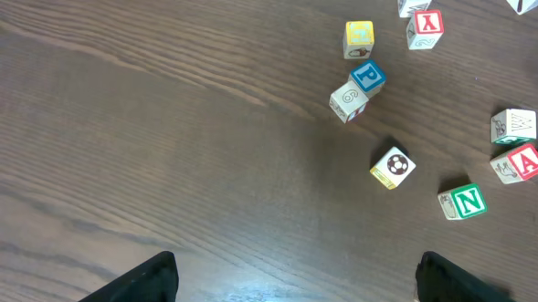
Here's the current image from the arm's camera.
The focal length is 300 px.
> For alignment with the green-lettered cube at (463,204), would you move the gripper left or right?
Right.
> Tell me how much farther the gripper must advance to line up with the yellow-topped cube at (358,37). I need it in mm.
292 mm.
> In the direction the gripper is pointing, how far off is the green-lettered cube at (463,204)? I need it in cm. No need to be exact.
17 cm.
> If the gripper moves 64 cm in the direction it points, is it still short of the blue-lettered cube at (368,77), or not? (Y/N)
N.
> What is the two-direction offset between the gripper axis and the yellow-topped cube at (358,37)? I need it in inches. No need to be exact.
3 in to the right, 2 in up.
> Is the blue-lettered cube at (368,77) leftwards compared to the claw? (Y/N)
N.
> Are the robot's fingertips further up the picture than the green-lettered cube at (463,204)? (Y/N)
N.
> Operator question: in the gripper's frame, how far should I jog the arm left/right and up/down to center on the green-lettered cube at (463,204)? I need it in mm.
168 mm to the right, 92 mm down.
